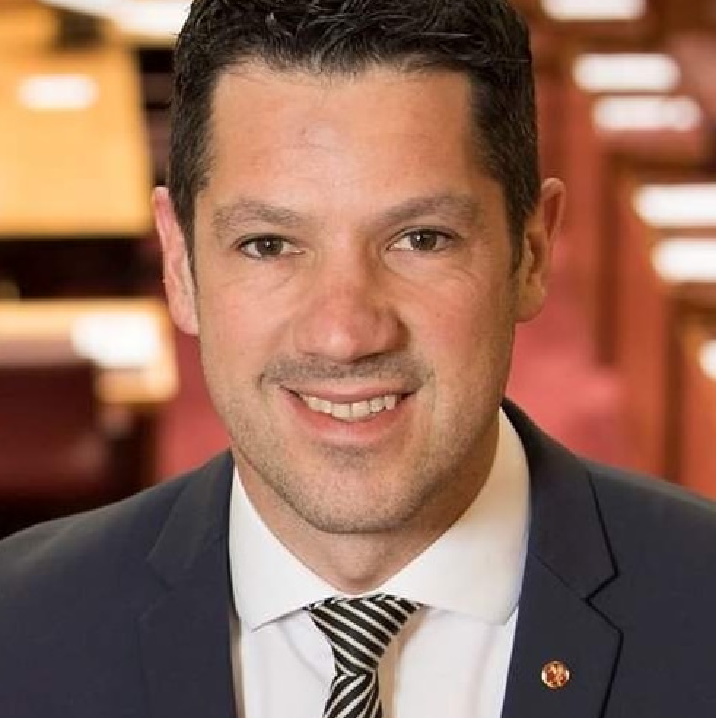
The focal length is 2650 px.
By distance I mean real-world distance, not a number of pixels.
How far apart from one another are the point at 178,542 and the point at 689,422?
4344 mm

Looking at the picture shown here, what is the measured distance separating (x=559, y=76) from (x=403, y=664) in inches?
296

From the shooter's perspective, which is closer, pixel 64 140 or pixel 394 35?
pixel 394 35

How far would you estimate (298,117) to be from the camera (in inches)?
72.3

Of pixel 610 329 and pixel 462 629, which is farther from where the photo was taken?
pixel 610 329

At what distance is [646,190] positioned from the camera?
761 cm

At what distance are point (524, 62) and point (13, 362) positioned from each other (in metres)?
4.75

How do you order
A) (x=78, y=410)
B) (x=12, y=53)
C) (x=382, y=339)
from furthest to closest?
(x=12, y=53)
(x=78, y=410)
(x=382, y=339)

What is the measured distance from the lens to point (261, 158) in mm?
1846

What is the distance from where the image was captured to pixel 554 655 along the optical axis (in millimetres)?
1940

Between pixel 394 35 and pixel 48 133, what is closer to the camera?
pixel 394 35

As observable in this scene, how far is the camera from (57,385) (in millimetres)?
6490

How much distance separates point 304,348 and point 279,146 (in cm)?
14

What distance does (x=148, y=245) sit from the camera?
378 inches

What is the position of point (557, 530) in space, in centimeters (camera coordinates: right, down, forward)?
(15, 13, 201)

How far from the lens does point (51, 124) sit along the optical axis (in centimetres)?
922

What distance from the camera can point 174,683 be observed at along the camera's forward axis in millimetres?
1988

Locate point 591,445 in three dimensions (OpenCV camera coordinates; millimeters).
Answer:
(683, 254, 7752)

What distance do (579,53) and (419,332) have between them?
7.33 metres

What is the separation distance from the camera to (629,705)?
194 cm

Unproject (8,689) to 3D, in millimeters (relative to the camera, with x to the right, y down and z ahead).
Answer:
(-267, 252, 2018)

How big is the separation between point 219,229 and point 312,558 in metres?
0.26

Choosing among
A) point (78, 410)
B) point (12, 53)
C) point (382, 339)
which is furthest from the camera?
point (12, 53)
